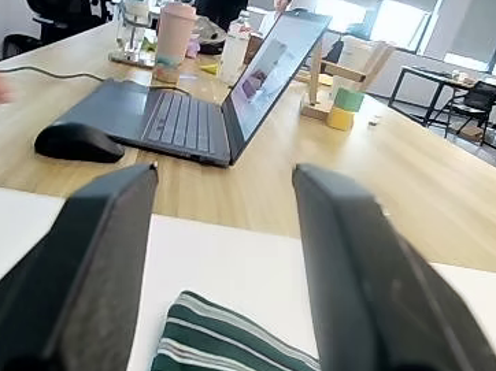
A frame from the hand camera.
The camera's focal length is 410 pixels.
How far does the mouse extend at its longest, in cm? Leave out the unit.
9
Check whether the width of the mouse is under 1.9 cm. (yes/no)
no
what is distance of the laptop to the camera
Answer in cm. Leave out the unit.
75
